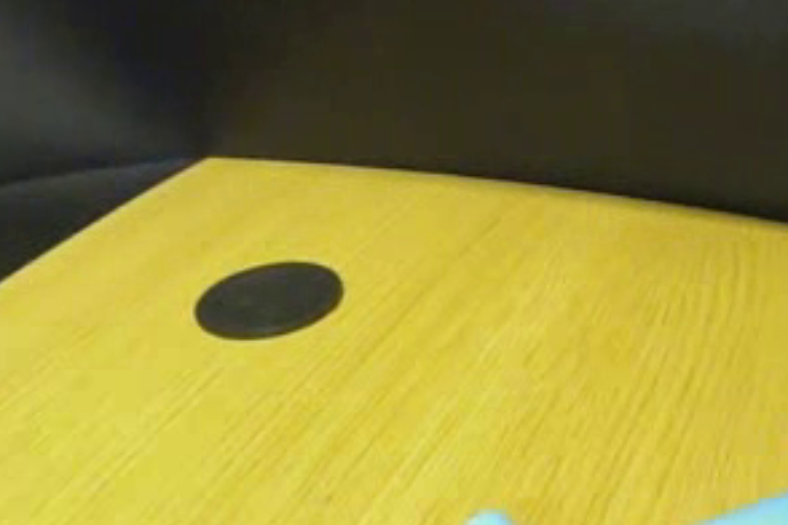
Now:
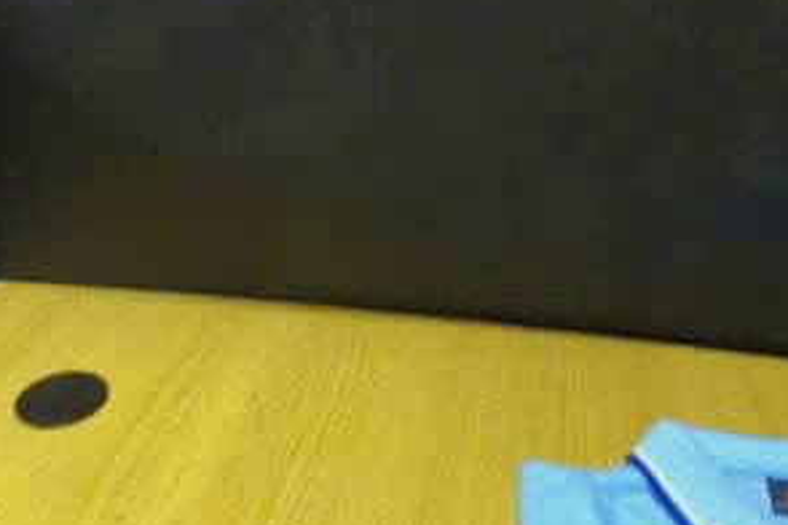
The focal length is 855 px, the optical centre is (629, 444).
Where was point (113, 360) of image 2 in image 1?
[357, 251]
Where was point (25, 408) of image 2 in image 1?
[216, 305]
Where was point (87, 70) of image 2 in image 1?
out of view
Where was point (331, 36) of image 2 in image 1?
out of view
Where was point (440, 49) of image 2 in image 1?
out of view
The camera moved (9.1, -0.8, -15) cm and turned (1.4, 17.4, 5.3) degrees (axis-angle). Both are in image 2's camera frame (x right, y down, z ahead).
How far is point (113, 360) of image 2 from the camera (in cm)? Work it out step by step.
Match in image 1: (357, 251)
Lens distortion: too large to triangulate
Depth ~ 40.7 cm
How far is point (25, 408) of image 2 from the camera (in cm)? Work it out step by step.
Match in image 1: (216, 305)
Lens distortion: too large to triangulate
Depth ~ 35.6 cm
